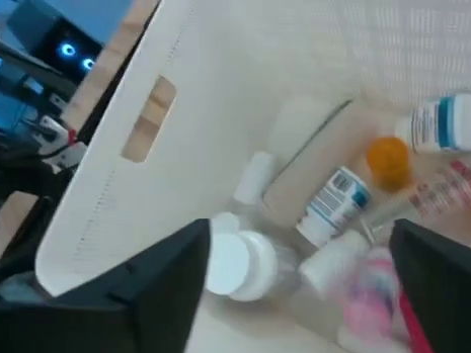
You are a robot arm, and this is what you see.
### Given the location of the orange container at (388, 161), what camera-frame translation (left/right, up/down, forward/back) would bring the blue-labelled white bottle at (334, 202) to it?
51mm right, 42mm up, 14mm back

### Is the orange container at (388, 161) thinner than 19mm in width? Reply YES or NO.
NO

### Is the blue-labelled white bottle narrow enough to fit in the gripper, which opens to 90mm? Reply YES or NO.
YES

